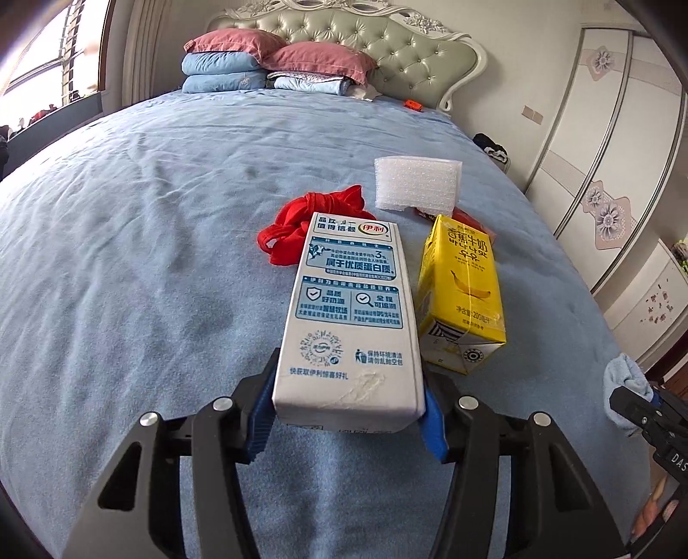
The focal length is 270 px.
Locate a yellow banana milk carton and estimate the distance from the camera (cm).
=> [462, 293], 14cm
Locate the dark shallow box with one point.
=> not found
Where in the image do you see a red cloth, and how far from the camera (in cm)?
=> [292, 219], 18cm
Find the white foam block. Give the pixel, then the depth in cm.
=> [415, 189], 24cm
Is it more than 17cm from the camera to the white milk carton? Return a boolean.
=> false
